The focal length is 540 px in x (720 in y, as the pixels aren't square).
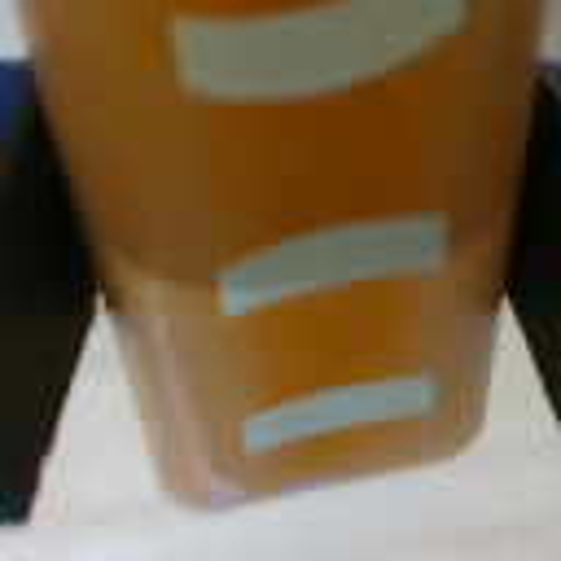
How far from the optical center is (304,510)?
156mm

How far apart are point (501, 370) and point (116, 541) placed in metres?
0.110

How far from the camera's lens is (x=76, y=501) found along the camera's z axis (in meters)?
0.145

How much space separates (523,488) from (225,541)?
8.9cm

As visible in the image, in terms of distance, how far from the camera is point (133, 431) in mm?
135

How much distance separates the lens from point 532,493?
163 millimetres

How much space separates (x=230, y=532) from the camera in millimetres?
158

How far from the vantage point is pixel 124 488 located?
144 mm

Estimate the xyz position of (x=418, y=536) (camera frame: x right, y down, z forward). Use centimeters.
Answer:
(4.2, 5.9, 16.8)

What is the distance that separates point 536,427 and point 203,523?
95 millimetres

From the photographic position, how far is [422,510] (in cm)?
16.2

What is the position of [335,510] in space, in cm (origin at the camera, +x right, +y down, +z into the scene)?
(1.6, 5.0, 15.8)

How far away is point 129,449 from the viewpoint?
0.138 m

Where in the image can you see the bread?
(287, 133)

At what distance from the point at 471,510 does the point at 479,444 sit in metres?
0.023
